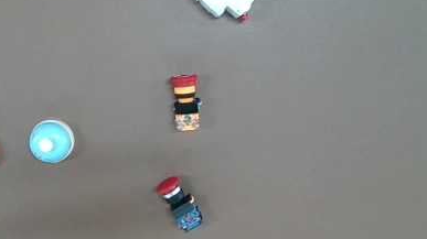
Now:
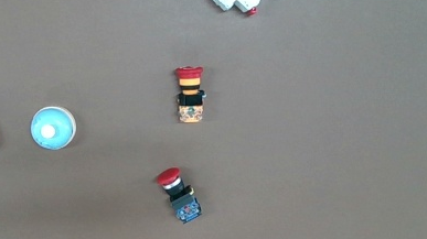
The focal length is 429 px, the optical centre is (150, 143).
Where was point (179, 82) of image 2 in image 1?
[174, 90]
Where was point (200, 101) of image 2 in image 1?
[196, 109]
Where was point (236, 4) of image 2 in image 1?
[228, 11]
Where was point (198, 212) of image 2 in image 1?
[199, 220]
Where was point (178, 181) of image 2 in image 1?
[177, 189]
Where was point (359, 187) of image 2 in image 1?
[363, 189]
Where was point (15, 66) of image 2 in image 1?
[12, 82]
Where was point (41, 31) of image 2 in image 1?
[36, 46]
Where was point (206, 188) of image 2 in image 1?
[207, 196]
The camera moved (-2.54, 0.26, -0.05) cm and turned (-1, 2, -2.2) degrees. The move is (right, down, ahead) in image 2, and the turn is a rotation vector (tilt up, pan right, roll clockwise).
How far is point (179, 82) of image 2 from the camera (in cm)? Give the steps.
In image 1: (174, 90)
Lens distortion: small
Without the rotation = (174, 90) rotated by (1, -2, 2.2) degrees = (161, 83)
Parallax in x = 161 − 179 = -18 px
Pixels from centre = 161 − 150 = 11 px
Depth = (focal length × move right − pixels from centre × move ahead) / parallax = (429 × (-2.54) − 11 × (-0.05)) / (-18) = (-1089.66 − (-0.55)) / (-18) = -1089.11 / (-18) = 60.5 cm
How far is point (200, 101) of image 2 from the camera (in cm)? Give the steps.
In image 1: (196, 109)
Lens distortion: small
Without the rotation = (196, 109) rotated by (1, -2, 2.2) degrees = (182, 103)
Parallax in x = 182 − 200 = -18 px
Pixels from centre = 182 − 150 = 32 px
Depth = (focal length × move right − pixels from centre × move ahead) / parallax = (429 × (-2.54) − 32 × (-0.05)) / (-18) = (-1089.66 − (-1.6)) / (-18) = -1088.06 / (-18) = 60.4 cm
